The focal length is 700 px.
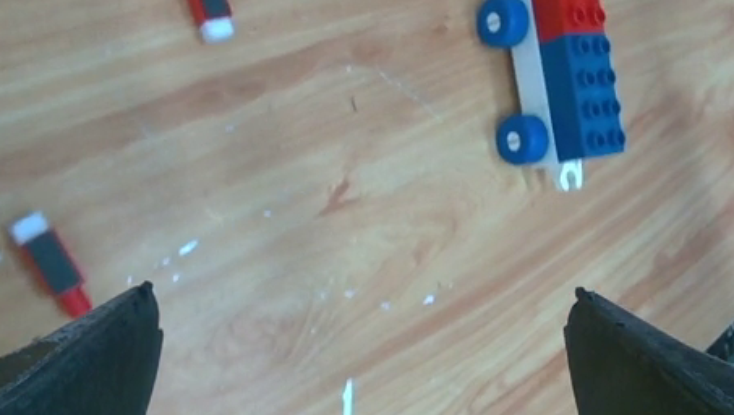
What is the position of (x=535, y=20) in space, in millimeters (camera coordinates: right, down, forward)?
(88, -98, 367)

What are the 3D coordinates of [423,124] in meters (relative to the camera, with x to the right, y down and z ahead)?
(0.029, -0.042, 0.358)

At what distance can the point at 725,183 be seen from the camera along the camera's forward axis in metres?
0.50

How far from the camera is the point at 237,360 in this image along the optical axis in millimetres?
295

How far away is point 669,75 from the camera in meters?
0.48

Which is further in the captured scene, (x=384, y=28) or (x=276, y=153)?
(x=384, y=28)

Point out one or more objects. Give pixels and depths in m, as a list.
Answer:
- wooden tabletop [320, 201]: 0.322 m

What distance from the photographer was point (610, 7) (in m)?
0.45

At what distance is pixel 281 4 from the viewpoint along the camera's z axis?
0.32 meters

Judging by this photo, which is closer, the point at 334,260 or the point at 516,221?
the point at 334,260

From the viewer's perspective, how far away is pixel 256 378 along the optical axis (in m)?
0.30

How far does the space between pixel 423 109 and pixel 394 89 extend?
0.02 meters

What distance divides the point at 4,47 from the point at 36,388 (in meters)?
0.20

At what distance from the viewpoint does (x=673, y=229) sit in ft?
1.53

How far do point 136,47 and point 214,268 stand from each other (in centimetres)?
9.4

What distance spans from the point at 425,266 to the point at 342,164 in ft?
0.22

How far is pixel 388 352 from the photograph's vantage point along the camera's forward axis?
13.21 inches

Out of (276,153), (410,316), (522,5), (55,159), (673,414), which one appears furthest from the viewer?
(522,5)
